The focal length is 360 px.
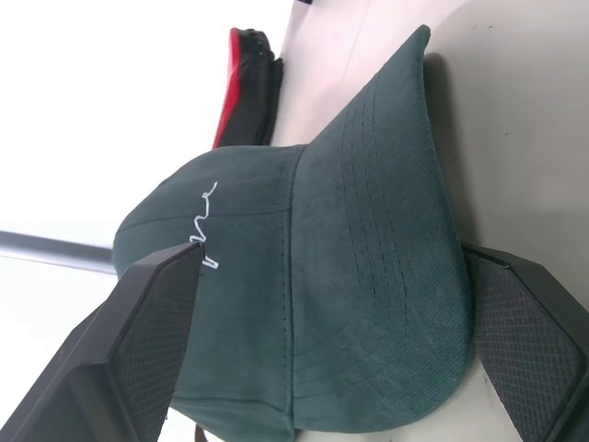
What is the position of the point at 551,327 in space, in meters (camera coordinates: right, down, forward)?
(0.044, 0.018, 0.062)

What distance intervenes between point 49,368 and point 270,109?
49.9 centimetres

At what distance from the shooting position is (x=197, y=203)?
0.640 feet

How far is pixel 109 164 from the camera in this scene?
817mm

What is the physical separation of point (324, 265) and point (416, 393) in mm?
55

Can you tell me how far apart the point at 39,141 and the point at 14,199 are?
0.542ft

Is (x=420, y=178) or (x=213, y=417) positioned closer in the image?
(x=420, y=178)

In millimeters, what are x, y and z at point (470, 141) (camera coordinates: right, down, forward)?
(60, -28, 124)

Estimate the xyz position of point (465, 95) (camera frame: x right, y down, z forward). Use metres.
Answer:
(0.062, -0.047, 0.132)

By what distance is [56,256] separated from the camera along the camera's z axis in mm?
860

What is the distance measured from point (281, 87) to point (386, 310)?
0.495 meters

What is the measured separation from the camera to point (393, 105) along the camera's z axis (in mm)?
121

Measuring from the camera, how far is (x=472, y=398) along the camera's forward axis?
0.312ft

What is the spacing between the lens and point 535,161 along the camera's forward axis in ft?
0.323

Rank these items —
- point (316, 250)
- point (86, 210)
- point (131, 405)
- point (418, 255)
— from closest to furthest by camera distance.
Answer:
point (131, 405) → point (418, 255) → point (316, 250) → point (86, 210)

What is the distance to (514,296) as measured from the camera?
0.237 ft

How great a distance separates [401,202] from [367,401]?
0.069 meters

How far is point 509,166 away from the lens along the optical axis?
10.6cm

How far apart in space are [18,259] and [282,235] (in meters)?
0.916

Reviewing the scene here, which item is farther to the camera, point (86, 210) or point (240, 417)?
point (86, 210)

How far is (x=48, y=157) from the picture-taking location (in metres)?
0.779

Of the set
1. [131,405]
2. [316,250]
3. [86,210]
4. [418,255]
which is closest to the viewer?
[131,405]

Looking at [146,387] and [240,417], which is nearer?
[146,387]
